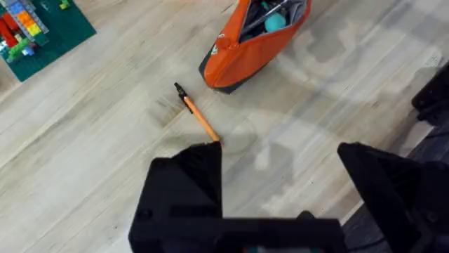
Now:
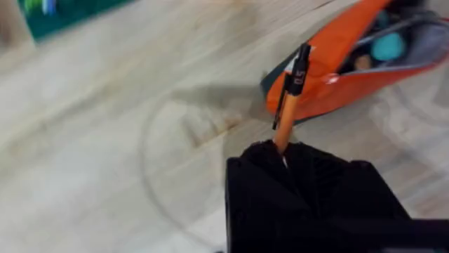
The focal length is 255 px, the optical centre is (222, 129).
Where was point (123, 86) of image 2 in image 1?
[96, 97]
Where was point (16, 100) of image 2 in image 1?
[12, 128]
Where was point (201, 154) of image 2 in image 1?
[168, 133]
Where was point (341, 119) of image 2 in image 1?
[262, 82]
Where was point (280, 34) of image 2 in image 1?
[203, 34]
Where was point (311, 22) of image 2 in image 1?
[222, 21]
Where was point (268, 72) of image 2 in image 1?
[201, 61]
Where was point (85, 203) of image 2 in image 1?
[83, 195]
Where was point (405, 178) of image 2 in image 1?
[320, 111]
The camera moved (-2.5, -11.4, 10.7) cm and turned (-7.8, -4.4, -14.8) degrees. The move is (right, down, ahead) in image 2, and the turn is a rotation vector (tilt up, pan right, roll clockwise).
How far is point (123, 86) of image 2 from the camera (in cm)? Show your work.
Same point in image 1: (96, 97)
Lens distortion: small
Without the rotation = (96, 97) rotated by (7.8, 4.4, 14.8) degrees = (132, 34)
Parallax in y = 34 - 86 = -52 px
Pixels from centre = 34 - 129 = -95 px
Depth = (focal length * move down - pixels from centre * move ahead) / parallax = (255 * (-11.4) - (-95) * 10.7) / (-52) = (-2907 - (-1016.5)) / (-52) = -1890.5 / (-52) = 36.4 cm
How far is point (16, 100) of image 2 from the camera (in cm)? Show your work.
Same point in image 1: (12, 128)
Lens distortion: small
Without the rotation = (12, 128) rotated by (7.8, 4.4, 14.8) degrees = (50, 45)
Parallax in y = 45 - 100 = -55 px
Pixels from centre = 45 - 129 = -84 px
Depth = (focal length * move down - pixels from centre * move ahead) / parallax = (255 * (-11.4) - (-84) * 10.7) / (-55) = (-2907 - (-898.8)) / (-55) = -2008.2 / (-55) = 36.5 cm
